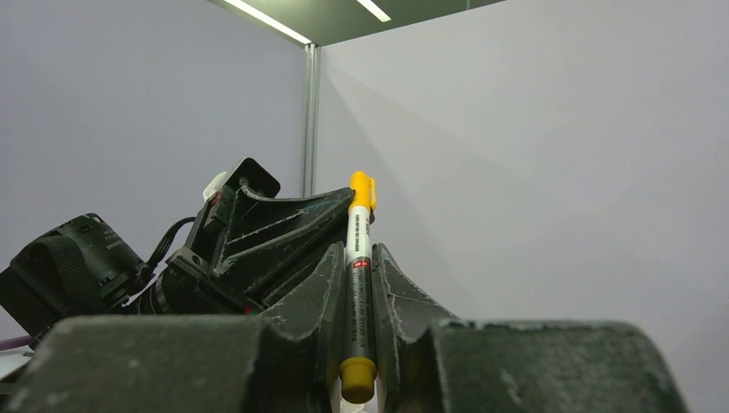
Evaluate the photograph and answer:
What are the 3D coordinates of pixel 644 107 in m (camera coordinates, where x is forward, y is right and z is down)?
(0.588, 0.450, -0.161)

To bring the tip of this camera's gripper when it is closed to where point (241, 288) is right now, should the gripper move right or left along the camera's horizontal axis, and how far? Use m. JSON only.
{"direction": "left", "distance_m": 0.062}

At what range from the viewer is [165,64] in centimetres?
70.1

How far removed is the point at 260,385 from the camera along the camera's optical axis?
0.040 meters

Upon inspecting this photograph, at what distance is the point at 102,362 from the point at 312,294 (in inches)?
2.42

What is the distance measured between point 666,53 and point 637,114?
96 millimetres

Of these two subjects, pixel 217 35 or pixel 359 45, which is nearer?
pixel 217 35

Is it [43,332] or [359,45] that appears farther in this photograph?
[359,45]

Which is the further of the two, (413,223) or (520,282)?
(413,223)

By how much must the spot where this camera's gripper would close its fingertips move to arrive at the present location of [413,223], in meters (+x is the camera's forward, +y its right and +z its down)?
(0.680, 0.114, 0.018)

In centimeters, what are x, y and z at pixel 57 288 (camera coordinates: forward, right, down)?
(22.3, -18.5, 4.9)

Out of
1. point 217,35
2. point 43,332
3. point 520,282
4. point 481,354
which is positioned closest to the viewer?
point 481,354

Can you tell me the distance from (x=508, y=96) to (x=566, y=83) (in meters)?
0.098

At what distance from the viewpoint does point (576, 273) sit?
64.9 centimetres

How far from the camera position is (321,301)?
8.7 centimetres

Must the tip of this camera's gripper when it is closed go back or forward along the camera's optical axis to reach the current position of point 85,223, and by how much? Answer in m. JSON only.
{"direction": "forward", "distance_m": 0.089}

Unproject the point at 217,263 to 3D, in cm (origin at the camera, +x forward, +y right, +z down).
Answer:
(19.5, -7.6, 2.9)

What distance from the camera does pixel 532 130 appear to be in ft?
2.247

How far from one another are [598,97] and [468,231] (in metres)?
0.327

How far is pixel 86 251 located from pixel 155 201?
20.25 inches

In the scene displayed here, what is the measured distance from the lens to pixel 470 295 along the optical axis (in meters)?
0.758

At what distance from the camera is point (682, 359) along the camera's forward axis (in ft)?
1.874

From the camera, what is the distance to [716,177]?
1.777 ft

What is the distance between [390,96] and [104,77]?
555mm

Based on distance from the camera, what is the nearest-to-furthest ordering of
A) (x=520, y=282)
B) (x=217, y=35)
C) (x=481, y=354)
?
(x=481, y=354) < (x=520, y=282) < (x=217, y=35)

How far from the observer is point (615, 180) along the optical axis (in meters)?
0.613

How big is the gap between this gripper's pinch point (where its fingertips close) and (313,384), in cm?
9.0
